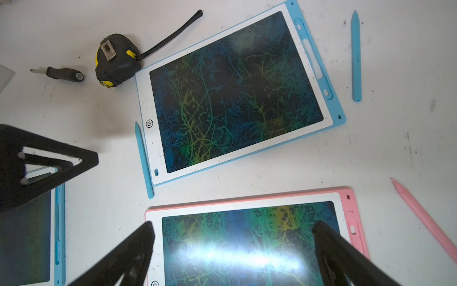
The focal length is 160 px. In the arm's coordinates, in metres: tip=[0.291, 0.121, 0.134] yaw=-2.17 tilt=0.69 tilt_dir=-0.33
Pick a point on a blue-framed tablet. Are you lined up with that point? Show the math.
Blue-framed tablet: at (240, 94)
Spot straight below the gripper: (250, 201)
Offset right in the picture ≈ -0.011 m
Offset up in the picture ≈ 0.139 m
Picture right, in the arm's axes = (cos(yaw), sin(yaw)) = (cos(-2.17), sin(-2.17)) = (-0.564, -0.826)
Picture up, in the arm's axes = (-sin(yaw), cos(yaw)) = (0.826, -0.564)
Move = offset right · picture right + offset up · picture up = -0.011 · (-0.564, -0.826) + 0.139 · (0.826, -0.564) = (0.121, -0.069) m
Target = tip + move = (0.291, 0.121) + (0.121, -0.069) = (0.412, 0.052) m
Distance to move = √(0.121² + (-0.069)²) = 0.139 m
Lined up (within 0.02 m)? 0.139 ≥ 0.02, so no
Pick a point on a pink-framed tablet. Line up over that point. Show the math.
Pink-framed tablet: at (240, 240)
Spot straight below the gripper: (250, 201)
Offset right in the picture ≈ -0.014 m
Offset up in the picture ≈ -0.046 m
Picture right, in the arm's axes = (cos(yaw), sin(yaw)) = (cos(-2.17), sin(-2.17)) = (-0.564, -0.826)
Picture up, in the arm's axes = (-sin(yaw), cos(yaw)) = (0.826, -0.564)
Move = offset right · picture right + offset up · picture up = -0.014 · (-0.564, -0.826) + (-0.046) · (0.826, -0.564) = (-0.030, 0.038) m
Target = tip + move = (0.291, 0.121) + (-0.030, 0.038) = (0.261, 0.159) m
Distance to move = √((-0.030)² + 0.038²) = 0.048 m
Lined up already (within 0.02 m)? 0.048 ≥ 0.02, so no
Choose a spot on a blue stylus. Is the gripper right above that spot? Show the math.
Blue stylus: at (146, 174)
Spot straight below the gripper: (250, 201)
Offset right in the picture ≈ -0.160 m
Offset up in the picture ≈ 0.032 m
Picture right, in the arm's axes = (cos(yaw), sin(yaw)) = (cos(-2.17), sin(-2.17)) = (-0.564, -0.826)
Picture up, in the arm's axes = (-sin(yaw), cos(yaw)) = (0.826, -0.564)
Move = offset right · picture right + offset up · picture up = -0.160 · (-0.564, -0.826) + 0.032 · (0.826, -0.564) = (0.117, 0.114) m
Target = tip + move = (0.291, 0.121) + (0.117, 0.114) = (0.408, 0.235) m
Distance to move = √(0.117² + 0.114²) = 0.163 m
Lined up (within 0.02 m)? 0.163 ≥ 0.02, so no
